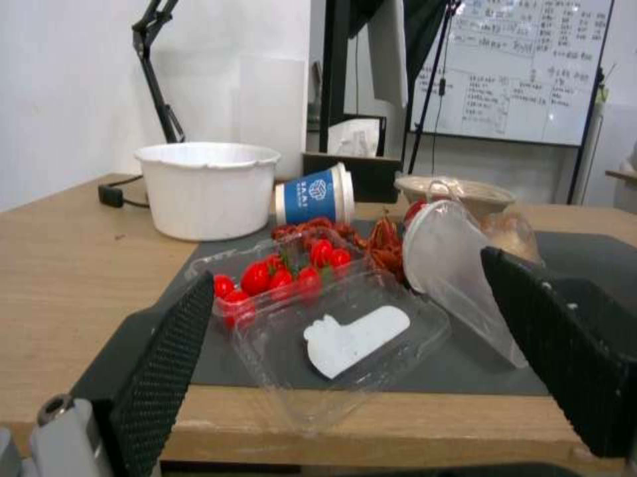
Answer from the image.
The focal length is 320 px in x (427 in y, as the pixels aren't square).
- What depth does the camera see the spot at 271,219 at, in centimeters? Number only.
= 56
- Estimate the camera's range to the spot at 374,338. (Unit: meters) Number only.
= 0.29
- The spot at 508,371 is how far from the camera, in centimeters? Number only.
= 27
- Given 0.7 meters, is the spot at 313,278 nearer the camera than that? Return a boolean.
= True
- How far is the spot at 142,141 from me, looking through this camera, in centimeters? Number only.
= 79
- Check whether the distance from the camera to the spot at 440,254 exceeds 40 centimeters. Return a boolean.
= False
